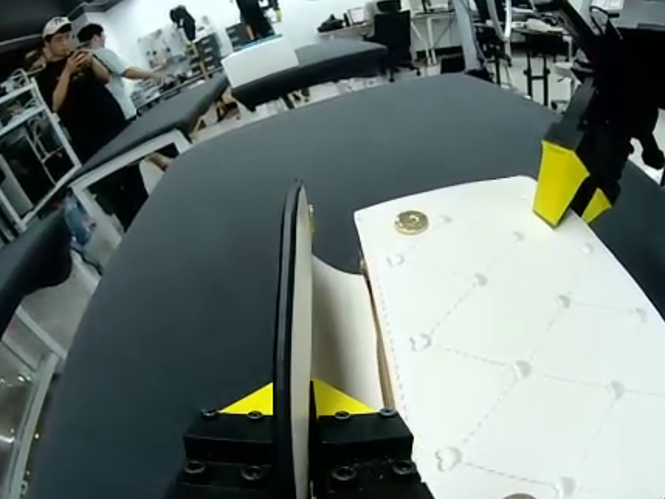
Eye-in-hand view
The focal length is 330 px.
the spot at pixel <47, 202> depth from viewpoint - 2.5 m
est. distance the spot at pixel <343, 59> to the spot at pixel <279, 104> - 0.4 m
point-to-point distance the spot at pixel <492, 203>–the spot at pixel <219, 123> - 4.8 m
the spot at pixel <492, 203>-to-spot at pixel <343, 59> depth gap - 1.1 m
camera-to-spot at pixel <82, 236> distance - 2.6 m
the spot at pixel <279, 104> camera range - 1.5 m
